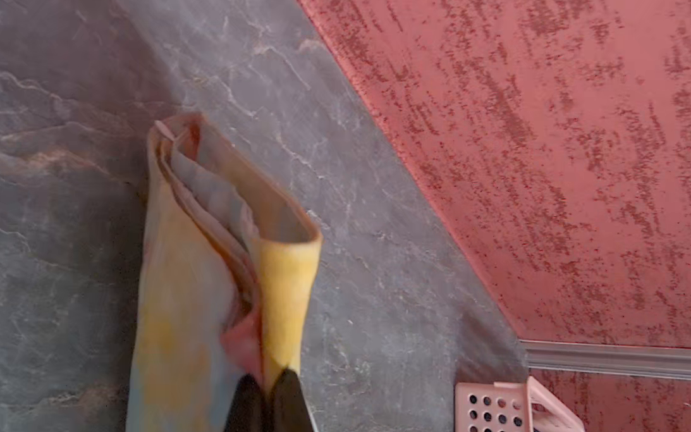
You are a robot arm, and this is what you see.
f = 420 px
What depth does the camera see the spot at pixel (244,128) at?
Depth: 31.5cm.
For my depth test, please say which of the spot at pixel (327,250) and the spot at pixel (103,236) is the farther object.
I'd go with the spot at pixel (327,250).
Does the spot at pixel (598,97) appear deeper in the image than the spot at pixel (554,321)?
no
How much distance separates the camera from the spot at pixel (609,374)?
That's 85.0cm.
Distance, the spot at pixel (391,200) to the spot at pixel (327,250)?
That's roughly 14.3cm.
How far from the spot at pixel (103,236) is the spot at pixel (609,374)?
Approximately 87.5cm.
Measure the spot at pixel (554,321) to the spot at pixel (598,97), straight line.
47.1cm
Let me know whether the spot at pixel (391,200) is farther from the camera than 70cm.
no
